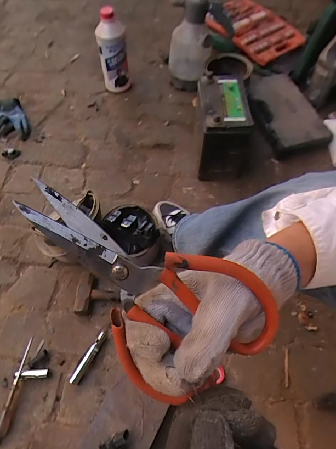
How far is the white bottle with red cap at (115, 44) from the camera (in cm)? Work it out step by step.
Edges: (105, 5), (122, 92)
Real size ≈ 26.2 cm
Apparent size = sqrt((122 - 105)^2 + (92 - 5)^2) = 89 px
Focal length ≈ 310 px
Distance = focal length * real size / apparent size = 310 * 26.2 / 89 = 91.3 cm
